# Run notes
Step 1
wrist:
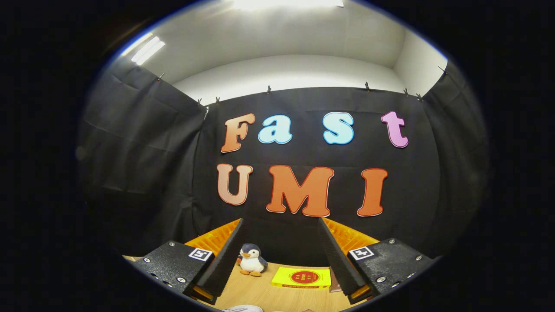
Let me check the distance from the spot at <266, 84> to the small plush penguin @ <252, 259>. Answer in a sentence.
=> The distance from the spot at <266, 84> to the small plush penguin @ <252, 259> is 158 cm.
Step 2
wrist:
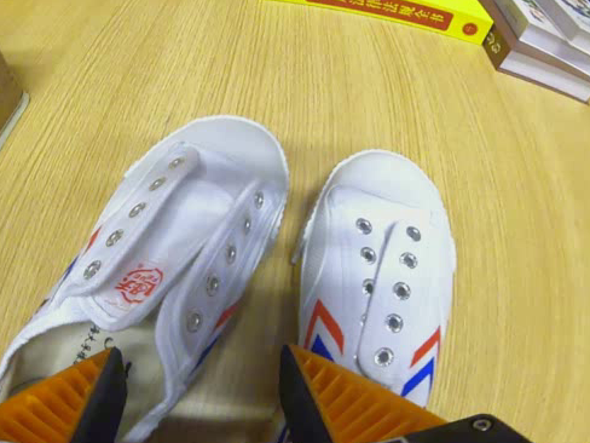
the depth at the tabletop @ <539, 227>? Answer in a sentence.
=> The distance from the camera to the tabletop @ <539, 227> is 28 cm.
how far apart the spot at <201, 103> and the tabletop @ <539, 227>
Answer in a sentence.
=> distance from the spot at <201, 103> to the tabletop @ <539, 227> is roughly 29 cm
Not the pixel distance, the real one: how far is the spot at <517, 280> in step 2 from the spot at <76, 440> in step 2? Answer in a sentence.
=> The spot at <76, 440> in step 2 lies at a distance from the spot at <517, 280> in step 2 of about 28 cm.
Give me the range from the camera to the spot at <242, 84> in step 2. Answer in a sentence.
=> In camera coordinates, the spot at <242, 84> in step 2 has a depth of 29 cm.
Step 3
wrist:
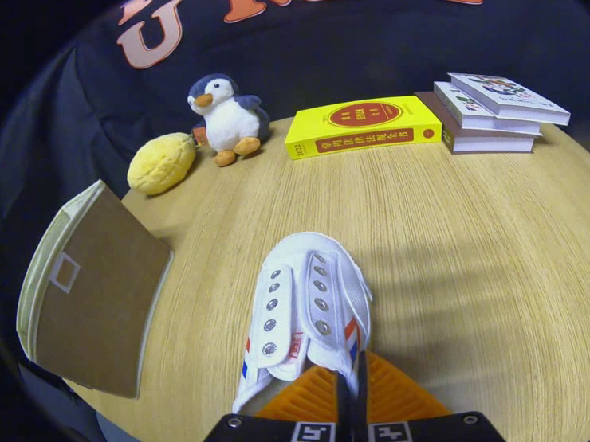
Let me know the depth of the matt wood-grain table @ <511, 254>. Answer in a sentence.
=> From the lens, the matt wood-grain table @ <511, 254> is about 20 cm away.
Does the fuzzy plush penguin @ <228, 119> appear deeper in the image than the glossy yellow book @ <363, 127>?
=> Yes.
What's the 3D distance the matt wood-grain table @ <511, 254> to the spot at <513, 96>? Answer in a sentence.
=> The distance from the matt wood-grain table @ <511, 254> to the spot at <513, 96> is 34 cm.
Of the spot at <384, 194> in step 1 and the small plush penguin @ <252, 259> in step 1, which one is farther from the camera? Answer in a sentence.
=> Checking the small plush penguin @ <252, 259> in step 1 against the spot at <384, 194> in step 1, the farther from the camera turns out to be the spot at <384, 194> in step 1.
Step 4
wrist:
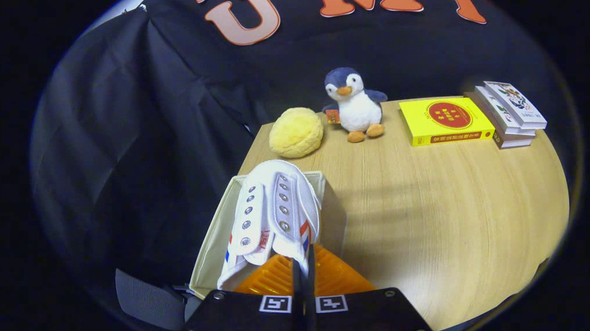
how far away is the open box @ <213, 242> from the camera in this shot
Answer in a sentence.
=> The distance between the lens and the open box @ <213, 242> is 28 cm.
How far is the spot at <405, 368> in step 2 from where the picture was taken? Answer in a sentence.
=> The distance between the lens and the spot at <405, 368> in step 2 is 16 cm.
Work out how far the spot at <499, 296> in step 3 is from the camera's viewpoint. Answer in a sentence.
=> The estimated depth of the spot at <499, 296> in step 3 from the camera is 18 cm.
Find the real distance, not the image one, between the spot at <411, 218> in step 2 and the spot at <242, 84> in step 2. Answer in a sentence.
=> The vector from the spot at <411, 218> in step 2 to the spot at <242, 84> in step 2 has a length of 18 cm.
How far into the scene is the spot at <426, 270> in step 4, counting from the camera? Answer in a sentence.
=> The spot at <426, 270> in step 4 appears at a camera distance of 23 cm.
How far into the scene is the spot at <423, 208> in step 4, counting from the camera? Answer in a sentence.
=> The distance between the lens and the spot at <423, 208> in step 4 is 31 cm.
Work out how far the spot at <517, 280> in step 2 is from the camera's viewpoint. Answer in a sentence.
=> The distance from the camera to the spot at <517, 280> in step 2 is 26 cm.
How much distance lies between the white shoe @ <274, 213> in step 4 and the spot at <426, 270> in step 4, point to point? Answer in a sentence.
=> The straight-line distance between the white shoe @ <274, 213> in step 4 and the spot at <426, 270> in step 4 is 31 cm.
